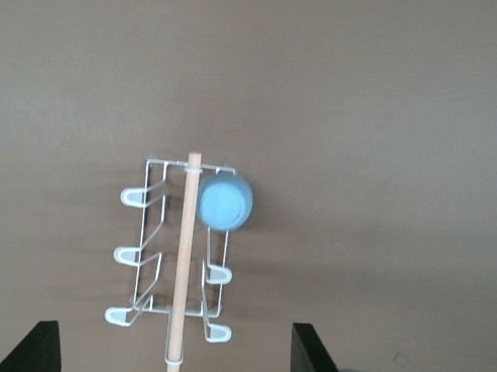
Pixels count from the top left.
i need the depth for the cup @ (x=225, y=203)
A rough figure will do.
Around 44 centimeters.
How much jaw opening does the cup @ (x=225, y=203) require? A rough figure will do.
Around 6 centimeters.
